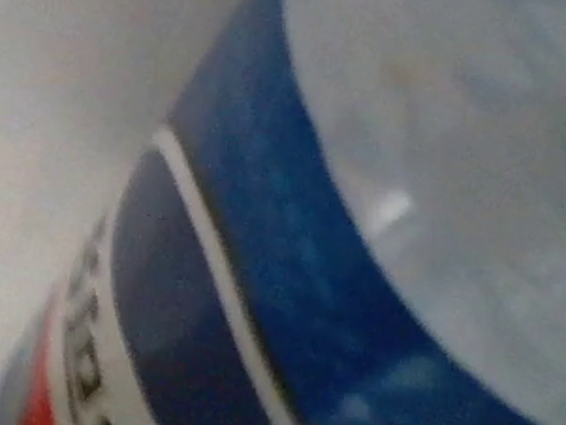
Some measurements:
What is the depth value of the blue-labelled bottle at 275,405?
The camera is 6.2 centimeters from the blue-labelled bottle at 275,405.
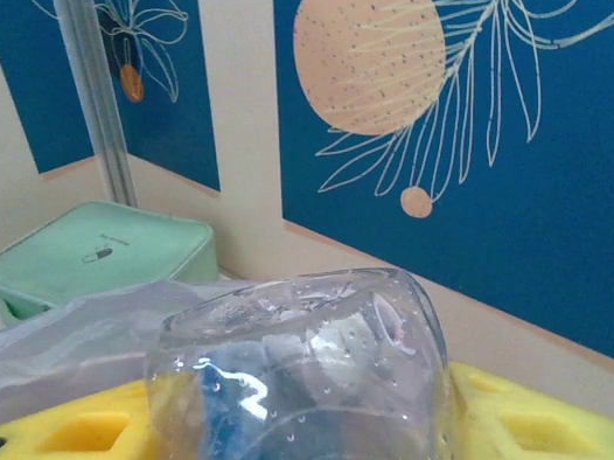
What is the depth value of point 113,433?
The camera is 7.2 centimeters from point 113,433.
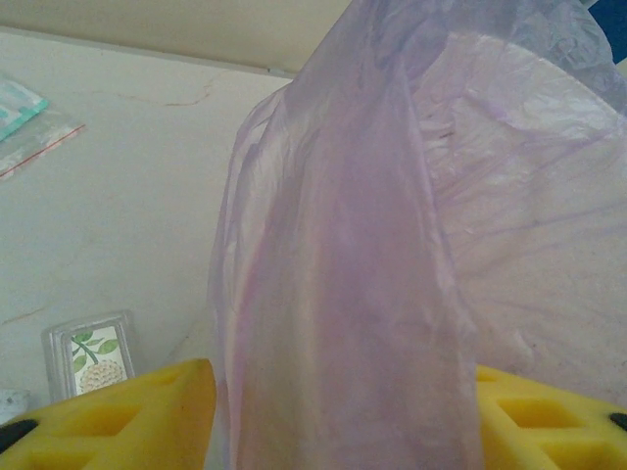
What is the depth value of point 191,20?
The camera is 45.0 centimeters from point 191,20.
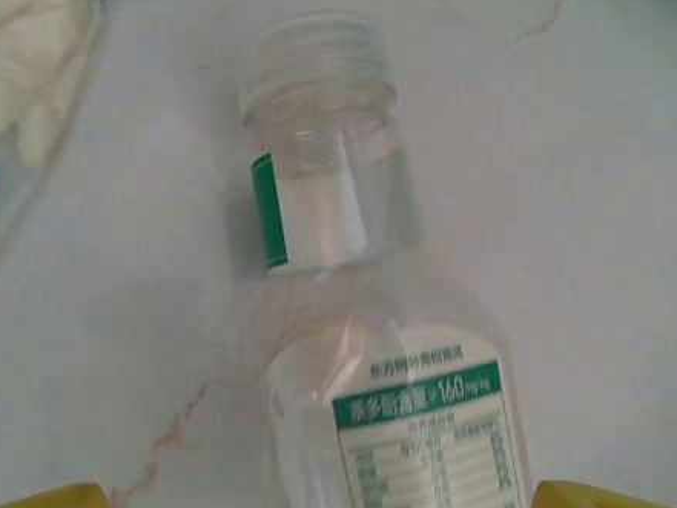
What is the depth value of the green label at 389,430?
The camera is 12.2 centimeters from the green label at 389,430.
